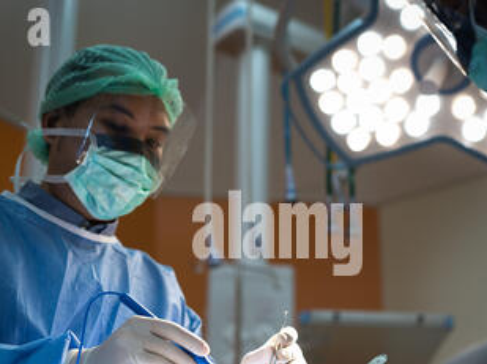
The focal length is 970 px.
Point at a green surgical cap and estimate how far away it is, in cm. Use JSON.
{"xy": [106, 81], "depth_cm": 158.6}
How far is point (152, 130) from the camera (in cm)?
166.1
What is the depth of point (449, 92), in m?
2.071
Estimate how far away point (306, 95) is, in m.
2.098
